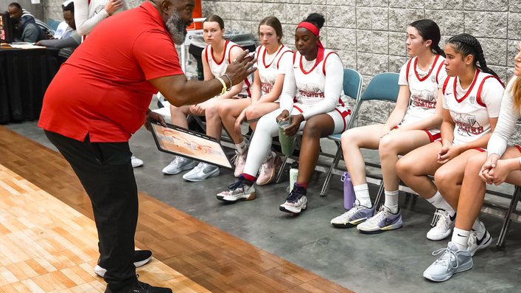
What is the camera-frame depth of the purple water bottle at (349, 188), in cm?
449.2
